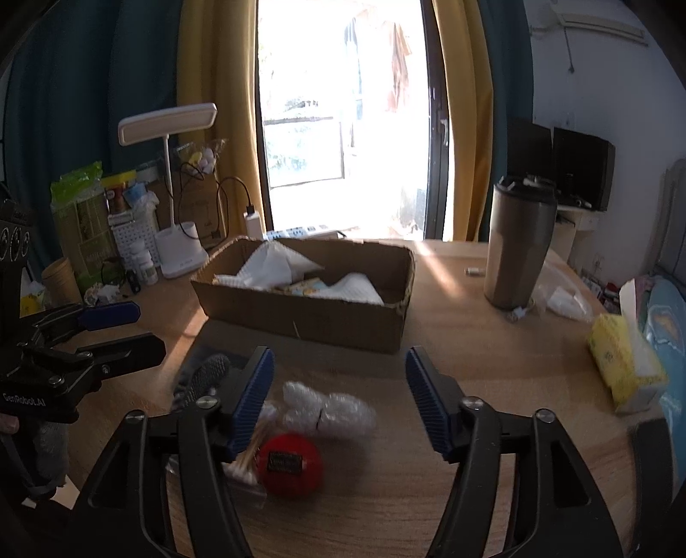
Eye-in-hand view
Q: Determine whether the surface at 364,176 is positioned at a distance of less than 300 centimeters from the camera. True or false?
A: True
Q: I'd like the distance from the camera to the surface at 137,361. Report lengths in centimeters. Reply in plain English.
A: It's roughly 10.5 centimeters from the lens.
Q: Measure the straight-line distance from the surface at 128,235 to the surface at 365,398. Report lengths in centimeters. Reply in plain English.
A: It's about 52.8 centimeters.
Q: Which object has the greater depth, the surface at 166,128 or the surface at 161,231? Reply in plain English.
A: That's the surface at 161,231.
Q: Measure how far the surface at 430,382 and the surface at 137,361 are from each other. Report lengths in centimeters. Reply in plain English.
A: Estimated: 14.2 centimeters.
